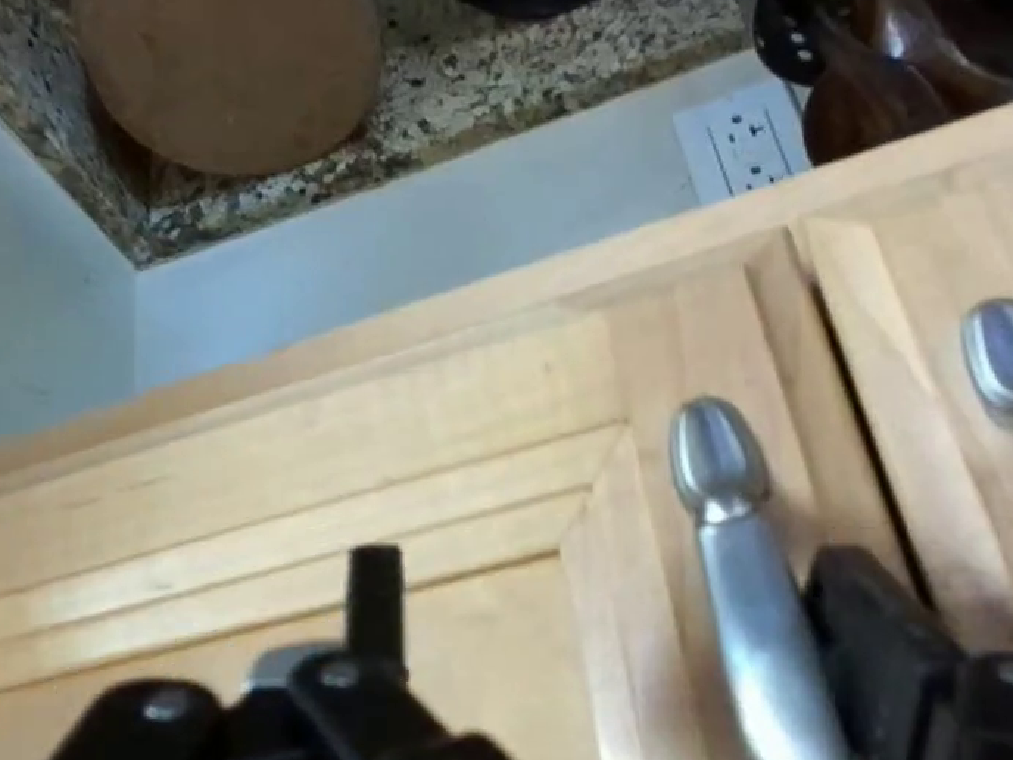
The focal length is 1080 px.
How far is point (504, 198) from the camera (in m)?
0.69
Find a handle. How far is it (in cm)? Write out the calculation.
Position in the image: (764, 650)
Edges: (718, 635), (803, 610)
Size in pixels = sqrt((803 - 718)**2 + (635 - 610)**2) = 89 px
Actual size ~ 1.3 cm
Distance from the camera = focal length * actual size / size in pixels = 1080 * 1.3 / 89 = 15.8 cm
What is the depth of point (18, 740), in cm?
23.7
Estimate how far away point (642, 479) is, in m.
0.20
